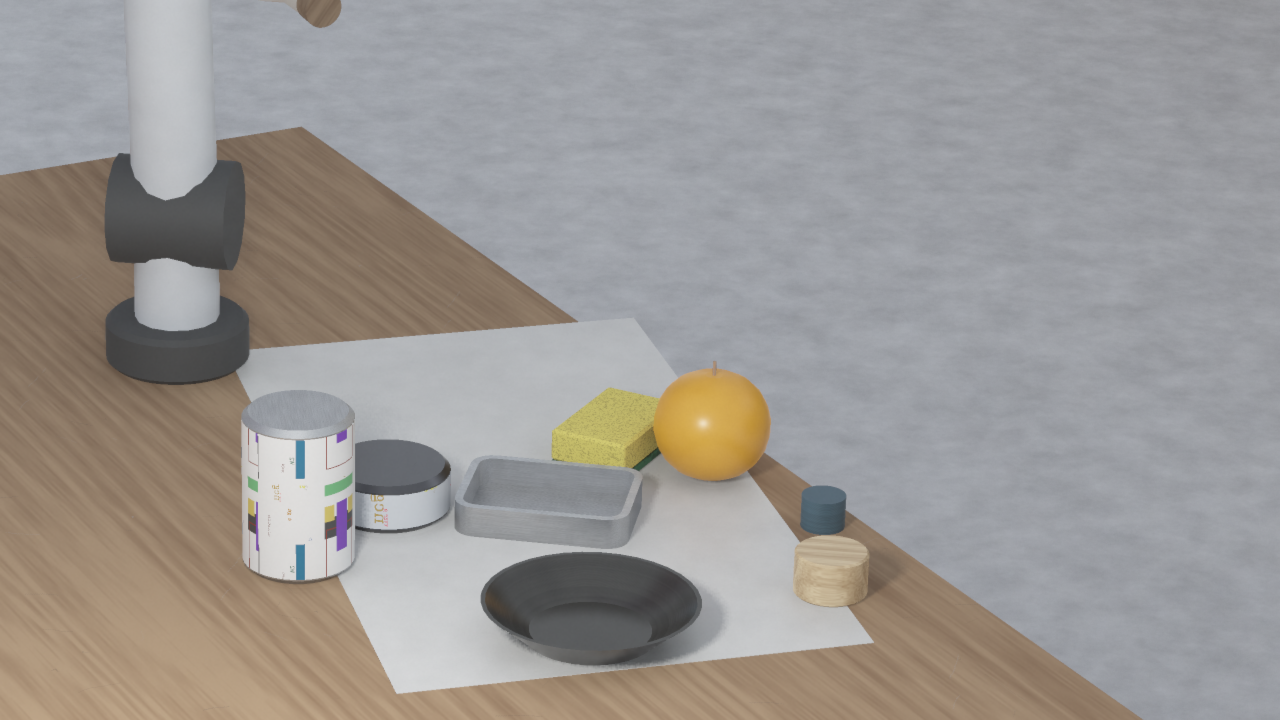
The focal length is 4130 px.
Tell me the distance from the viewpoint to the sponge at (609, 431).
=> 9.4 feet
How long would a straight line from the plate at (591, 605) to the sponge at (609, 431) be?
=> 0.7 feet
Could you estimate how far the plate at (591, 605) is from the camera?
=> 8.8 feet
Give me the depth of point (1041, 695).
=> 8.5 feet
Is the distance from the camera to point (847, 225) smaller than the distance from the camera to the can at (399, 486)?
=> no
